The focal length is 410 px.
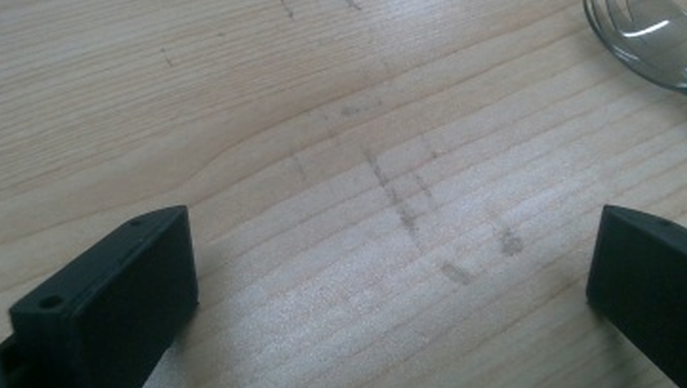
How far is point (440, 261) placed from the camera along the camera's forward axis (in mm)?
104

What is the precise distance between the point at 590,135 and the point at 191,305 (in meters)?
0.118

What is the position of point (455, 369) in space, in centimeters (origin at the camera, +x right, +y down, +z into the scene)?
(2.5, 4.0, 9.3)

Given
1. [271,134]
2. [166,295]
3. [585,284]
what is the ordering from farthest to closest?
[271,134]
[585,284]
[166,295]

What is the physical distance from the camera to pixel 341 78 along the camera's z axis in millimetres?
130

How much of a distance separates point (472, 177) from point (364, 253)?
0.123 ft

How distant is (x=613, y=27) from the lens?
5.34 inches

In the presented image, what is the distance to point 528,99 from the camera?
0.126 metres

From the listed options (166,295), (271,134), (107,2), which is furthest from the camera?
(107,2)

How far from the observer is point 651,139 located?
0.391ft

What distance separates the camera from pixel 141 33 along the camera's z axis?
139 millimetres

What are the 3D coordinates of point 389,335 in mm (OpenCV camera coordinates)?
(11, 33, 96)

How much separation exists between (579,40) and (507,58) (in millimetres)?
27

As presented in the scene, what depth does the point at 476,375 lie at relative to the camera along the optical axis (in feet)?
0.302

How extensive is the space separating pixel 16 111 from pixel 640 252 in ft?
0.544

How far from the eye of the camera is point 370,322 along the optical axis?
9.8 centimetres

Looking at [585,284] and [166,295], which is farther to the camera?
[585,284]

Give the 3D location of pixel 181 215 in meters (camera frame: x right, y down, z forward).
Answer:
(-0.032, 0.004, 0.082)

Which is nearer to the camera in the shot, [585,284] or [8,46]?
[585,284]

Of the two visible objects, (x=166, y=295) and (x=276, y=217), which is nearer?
(x=166, y=295)

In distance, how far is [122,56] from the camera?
13.5 cm

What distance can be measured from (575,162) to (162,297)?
0.363 ft

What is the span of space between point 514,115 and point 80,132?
129 millimetres
